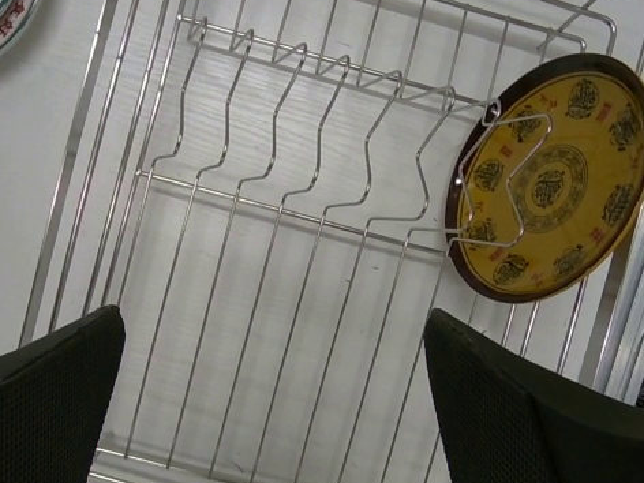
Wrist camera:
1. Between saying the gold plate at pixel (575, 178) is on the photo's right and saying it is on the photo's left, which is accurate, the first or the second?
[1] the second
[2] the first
[2]
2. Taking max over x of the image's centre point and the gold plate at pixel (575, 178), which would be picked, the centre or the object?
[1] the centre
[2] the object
[2]
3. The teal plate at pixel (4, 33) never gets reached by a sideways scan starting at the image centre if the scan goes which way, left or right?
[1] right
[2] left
[1]
